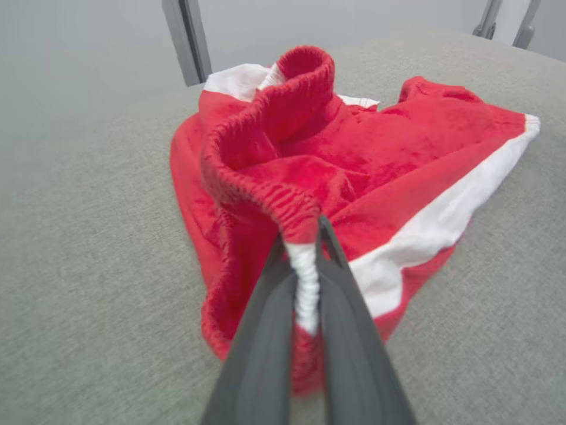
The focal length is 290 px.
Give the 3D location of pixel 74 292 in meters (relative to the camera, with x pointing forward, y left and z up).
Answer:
(0.163, 0.109, -0.042)

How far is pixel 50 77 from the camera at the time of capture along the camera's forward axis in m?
0.498

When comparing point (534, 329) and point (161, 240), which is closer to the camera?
point (534, 329)

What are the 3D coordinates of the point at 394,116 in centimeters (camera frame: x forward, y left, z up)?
(20.2, -8.1, 7.0)

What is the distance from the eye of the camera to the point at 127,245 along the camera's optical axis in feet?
0.593

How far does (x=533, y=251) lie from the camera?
161 millimetres

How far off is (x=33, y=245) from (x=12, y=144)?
0.163 meters

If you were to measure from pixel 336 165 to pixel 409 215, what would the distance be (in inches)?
2.15

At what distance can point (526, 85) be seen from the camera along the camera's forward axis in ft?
0.990

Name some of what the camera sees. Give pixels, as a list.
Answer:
- elastic waistband (266, 186)

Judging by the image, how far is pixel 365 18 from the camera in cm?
71.7

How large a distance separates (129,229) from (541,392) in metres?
0.233

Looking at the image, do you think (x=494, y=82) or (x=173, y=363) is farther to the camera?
(x=494, y=82)

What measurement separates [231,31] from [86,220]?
0.544m

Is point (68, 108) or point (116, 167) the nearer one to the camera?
point (116, 167)

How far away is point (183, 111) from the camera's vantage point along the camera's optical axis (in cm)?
29.3

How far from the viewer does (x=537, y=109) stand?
0.869ft

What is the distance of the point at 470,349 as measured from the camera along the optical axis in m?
0.132
